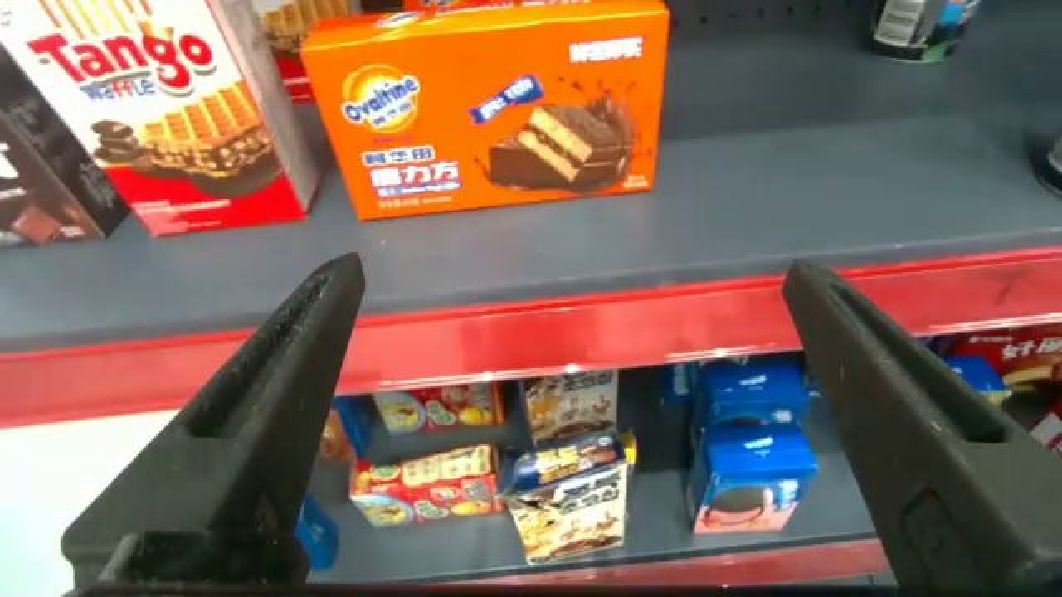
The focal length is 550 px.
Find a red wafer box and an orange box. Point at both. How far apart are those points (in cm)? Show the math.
Red wafer box: at (153, 68), depth ≈ 25.7 cm
Orange box: at (488, 101), depth ≈ 27.2 cm
Gap in the image plane ≈ 16.0 cm
Depth gap = 27.2 - 25.7 = 1.5 cm
Total distance = sqrt(gap in the image plane^2 + depth gap^2) = sqrt(16.0^2 + 1.5^2) = 16.1 cm
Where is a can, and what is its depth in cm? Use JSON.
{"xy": [920, 25], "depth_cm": 39.5}
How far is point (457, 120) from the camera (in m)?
0.276
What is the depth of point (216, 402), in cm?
8.0
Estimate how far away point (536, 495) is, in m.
0.472
